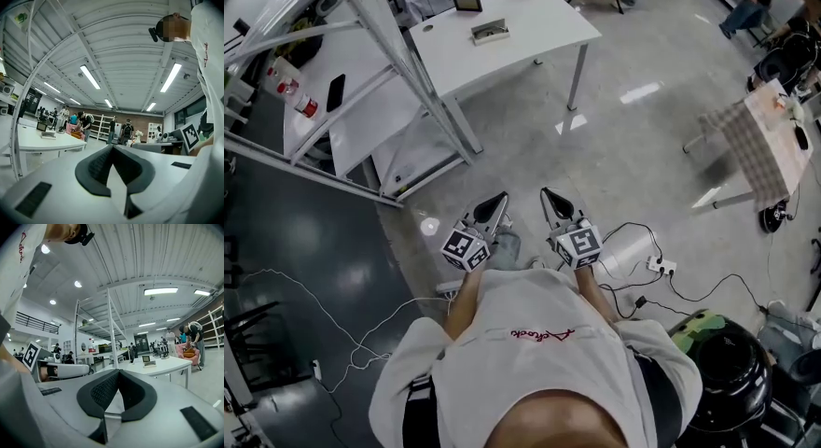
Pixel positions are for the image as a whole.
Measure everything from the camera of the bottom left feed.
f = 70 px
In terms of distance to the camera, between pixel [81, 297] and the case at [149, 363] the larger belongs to pixel [81, 297].
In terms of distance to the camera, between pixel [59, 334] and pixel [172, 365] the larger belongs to pixel [59, 334].
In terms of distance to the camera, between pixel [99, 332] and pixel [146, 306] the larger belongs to pixel [146, 306].
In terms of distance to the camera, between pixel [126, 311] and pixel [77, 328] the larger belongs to pixel [126, 311].
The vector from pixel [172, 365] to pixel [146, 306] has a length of three hundred eleven centimetres.
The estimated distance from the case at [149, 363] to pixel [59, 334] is six hundred fifty-seven centimetres.
